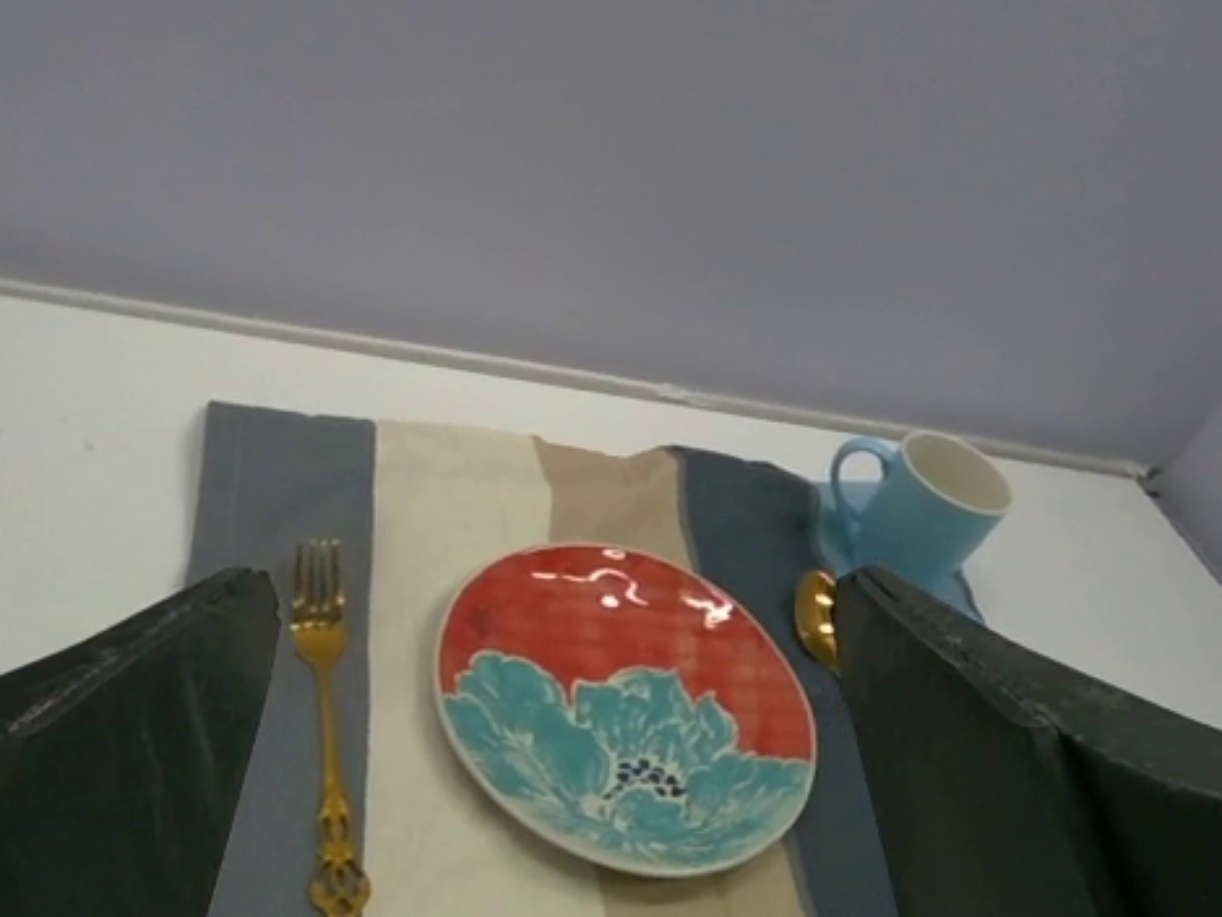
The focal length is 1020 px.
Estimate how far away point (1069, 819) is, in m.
0.078
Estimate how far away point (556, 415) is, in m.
0.771
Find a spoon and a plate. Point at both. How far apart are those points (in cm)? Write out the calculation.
Spoon: at (814, 595), depth ≈ 67.8 cm
Plate: at (618, 702), depth ≈ 56.7 cm
Offset in the image plane ≈ 14.0 cm
Depth offset = 67.8 - 56.7 = 11.1 cm
Total distance = sqrt(offset in the image plane^2 + depth offset^2) = sqrt(14.0^2 + 11.1^2) = 17.9 cm
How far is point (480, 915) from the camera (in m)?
0.454
